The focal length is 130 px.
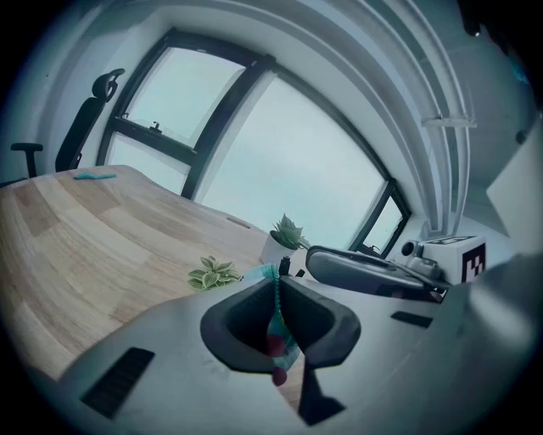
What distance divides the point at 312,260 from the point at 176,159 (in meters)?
0.987

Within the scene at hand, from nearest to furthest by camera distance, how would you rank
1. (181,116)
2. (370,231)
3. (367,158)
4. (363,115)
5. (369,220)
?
(181,116), (363,115), (367,158), (369,220), (370,231)

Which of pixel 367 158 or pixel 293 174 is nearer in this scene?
pixel 293 174

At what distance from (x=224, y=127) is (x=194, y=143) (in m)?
0.238

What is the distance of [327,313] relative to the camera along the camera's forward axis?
5.3 centimetres

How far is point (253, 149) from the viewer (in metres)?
0.835

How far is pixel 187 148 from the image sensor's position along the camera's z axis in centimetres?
67.1

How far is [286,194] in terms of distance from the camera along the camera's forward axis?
39.20 inches

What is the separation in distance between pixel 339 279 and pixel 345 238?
1.458m

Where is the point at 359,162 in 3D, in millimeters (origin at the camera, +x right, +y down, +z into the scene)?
(817, -511, 1045)

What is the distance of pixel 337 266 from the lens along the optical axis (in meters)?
0.096

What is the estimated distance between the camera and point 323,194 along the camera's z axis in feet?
3.515

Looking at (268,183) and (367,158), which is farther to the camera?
(367,158)

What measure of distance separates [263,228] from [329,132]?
970 mm

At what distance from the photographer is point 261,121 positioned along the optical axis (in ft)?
2.552

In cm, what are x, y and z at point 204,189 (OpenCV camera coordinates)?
(-49.9, -18.9, 85.0)

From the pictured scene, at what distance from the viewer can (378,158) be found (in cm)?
101.7

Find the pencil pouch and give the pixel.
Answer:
(282, 333)
